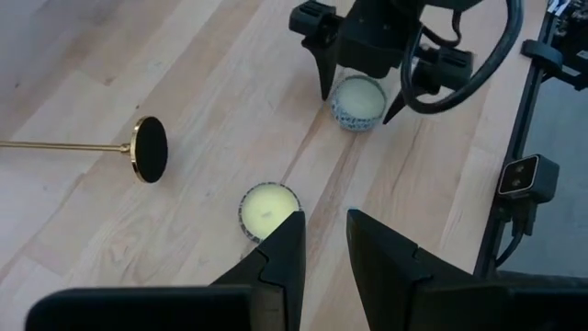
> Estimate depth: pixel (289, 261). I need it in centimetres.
6.8
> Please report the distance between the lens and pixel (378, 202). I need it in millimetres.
338
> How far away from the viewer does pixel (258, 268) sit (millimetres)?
65
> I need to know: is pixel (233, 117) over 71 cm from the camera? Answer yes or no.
no
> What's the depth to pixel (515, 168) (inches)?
13.3
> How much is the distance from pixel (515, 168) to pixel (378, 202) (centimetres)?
16.3
